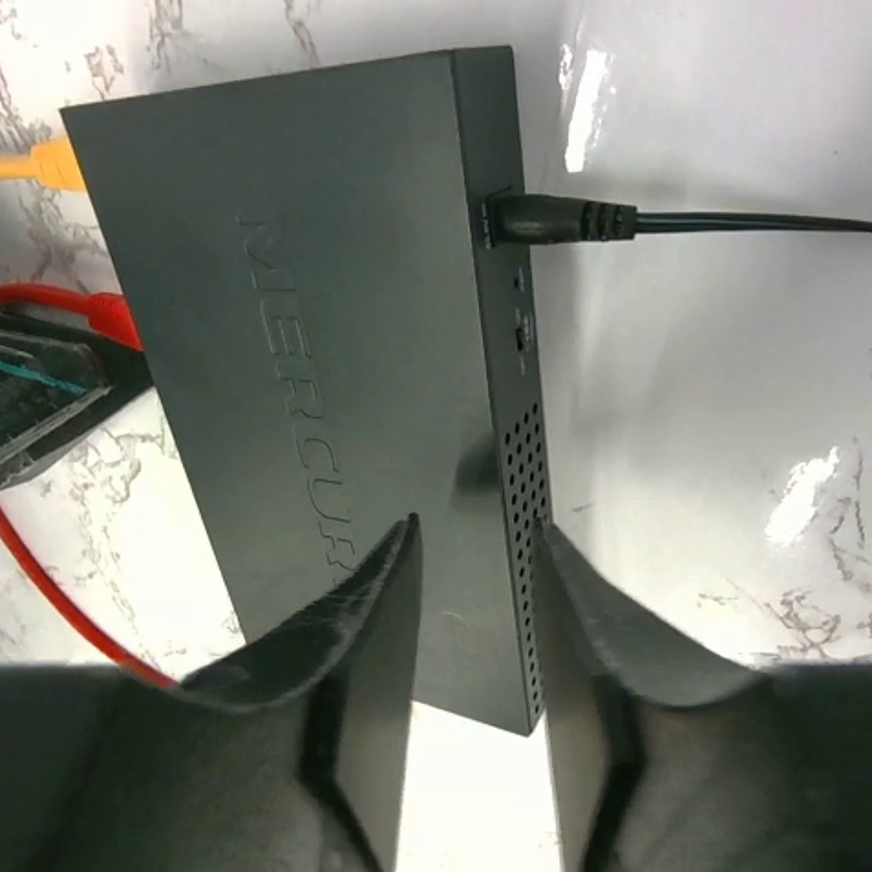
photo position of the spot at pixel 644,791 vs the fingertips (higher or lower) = lower
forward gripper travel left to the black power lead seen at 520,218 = 3.2 cm
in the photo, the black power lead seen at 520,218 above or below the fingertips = above
